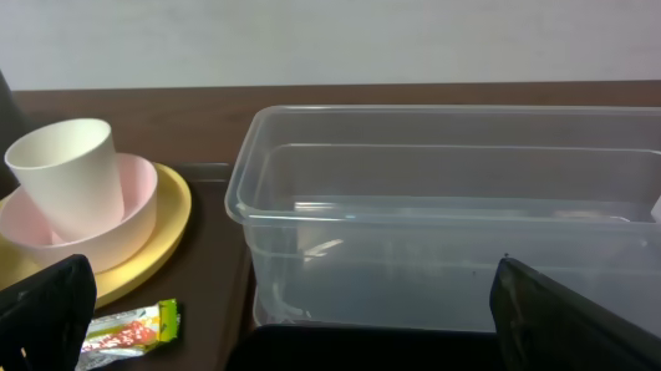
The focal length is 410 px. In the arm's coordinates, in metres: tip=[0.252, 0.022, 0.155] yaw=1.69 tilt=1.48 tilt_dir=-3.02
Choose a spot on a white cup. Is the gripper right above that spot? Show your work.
White cup: pixel (62, 183)
Going straight down, the gripper lands: below the picture
Offset right in the picture ≈ -0.172 m
Offset up in the picture ≈ 0.174 m
Picture right, in the arm's axes = (cos(yaw), sin(yaw)) = (cos(1.69), sin(1.69)) = (-0.119, 0.993)
Picture up, in the arm's axes = (-sin(yaw), cos(yaw)) = (-0.993, -0.119)
Move = offset right × picture right + offset up × picture up = -0.172 × (-0.119, 0.993) + 0.174 × (-0.993, -0.119) = (-0.152, -0.192) m
Target = tip + move = (0.252, 0.022) + (-0.152, -0.192) = (0.100, -0.170) m
Distance to move = √((-0.152)² + (-0.192)²) = 0.245 m
Lined up (within 0.02 m)? 0.245 ≥ 0.02, so no
